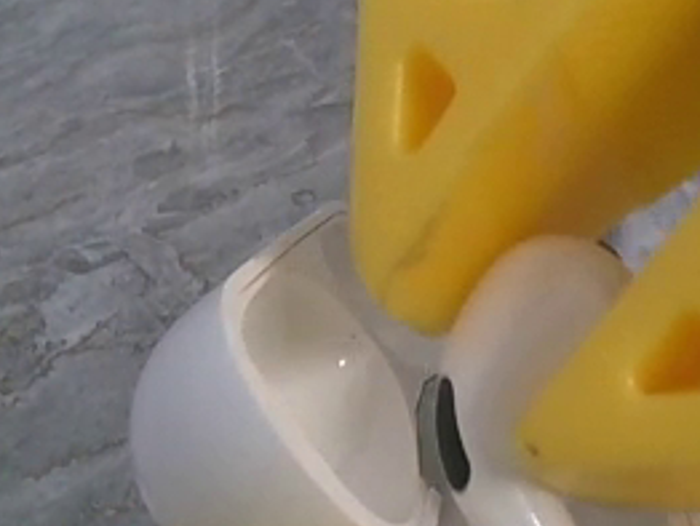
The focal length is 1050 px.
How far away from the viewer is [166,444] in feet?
0.226

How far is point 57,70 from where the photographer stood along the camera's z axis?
0.628 metres

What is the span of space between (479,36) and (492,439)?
1.03 inches

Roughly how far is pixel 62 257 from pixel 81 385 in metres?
0.083

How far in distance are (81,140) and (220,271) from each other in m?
0.129

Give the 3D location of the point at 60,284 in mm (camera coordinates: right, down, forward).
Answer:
(-121, 9, 480)

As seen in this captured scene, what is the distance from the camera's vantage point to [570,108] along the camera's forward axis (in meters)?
0.065

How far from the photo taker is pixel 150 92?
0.615 metres

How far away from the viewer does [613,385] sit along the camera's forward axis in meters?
0.057

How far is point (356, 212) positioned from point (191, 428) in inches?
0.68

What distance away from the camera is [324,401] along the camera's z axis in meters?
0.075

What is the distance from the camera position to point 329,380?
0.252ft

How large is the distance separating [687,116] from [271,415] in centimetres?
3.5

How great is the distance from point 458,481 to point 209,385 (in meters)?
0.017

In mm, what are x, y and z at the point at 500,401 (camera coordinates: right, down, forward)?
(10, 9, 69)

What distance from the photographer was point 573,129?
0.066 meters

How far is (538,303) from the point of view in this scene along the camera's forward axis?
0.069m

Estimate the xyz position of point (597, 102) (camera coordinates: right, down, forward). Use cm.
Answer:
(1.6, -1.0, 6.6)
